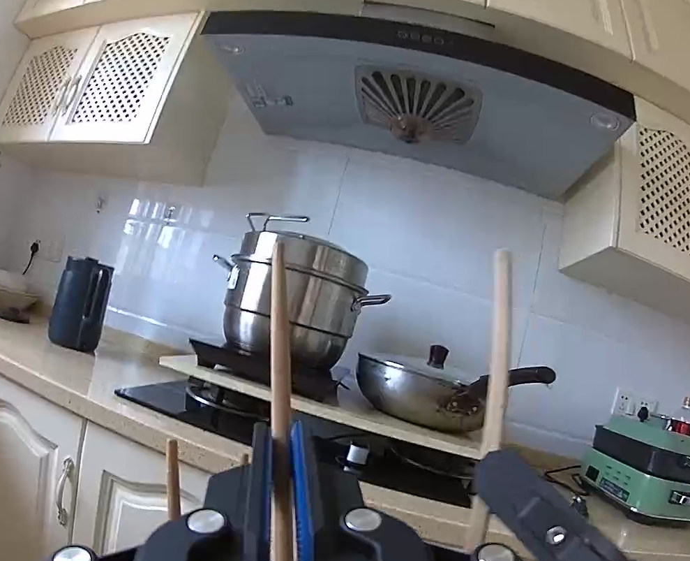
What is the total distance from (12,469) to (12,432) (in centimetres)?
8.0

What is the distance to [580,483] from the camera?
33.38 inches

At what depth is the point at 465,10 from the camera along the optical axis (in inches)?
32.13

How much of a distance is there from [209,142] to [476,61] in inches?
33.25

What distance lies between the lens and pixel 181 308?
3.986ft

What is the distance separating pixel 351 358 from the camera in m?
1.134

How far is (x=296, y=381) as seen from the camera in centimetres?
74.3

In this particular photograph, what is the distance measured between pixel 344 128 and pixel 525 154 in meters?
0.487

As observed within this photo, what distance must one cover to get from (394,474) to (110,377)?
0.581 m

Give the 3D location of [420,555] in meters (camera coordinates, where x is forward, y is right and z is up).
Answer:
(0.066, 0.016, -0.049)

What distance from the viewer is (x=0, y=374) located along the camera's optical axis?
1.992 feet

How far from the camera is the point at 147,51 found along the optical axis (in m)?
0.990

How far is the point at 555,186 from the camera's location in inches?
41.88

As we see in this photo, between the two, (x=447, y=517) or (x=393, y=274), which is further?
(x=393, y=274)

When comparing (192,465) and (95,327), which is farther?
(95,327)

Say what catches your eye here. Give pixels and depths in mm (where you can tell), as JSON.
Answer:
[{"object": "wooden chopstick", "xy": [279, 336]}, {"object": "dark kettle", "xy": [79, 311], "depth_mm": 891}, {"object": "green appliance", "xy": [644, 476]}]

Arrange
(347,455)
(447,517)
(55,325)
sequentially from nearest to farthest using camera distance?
1. (447,517)
2. (347,455)
3. (55,325)

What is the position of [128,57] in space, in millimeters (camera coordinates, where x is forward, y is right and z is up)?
(996, -581, 660)
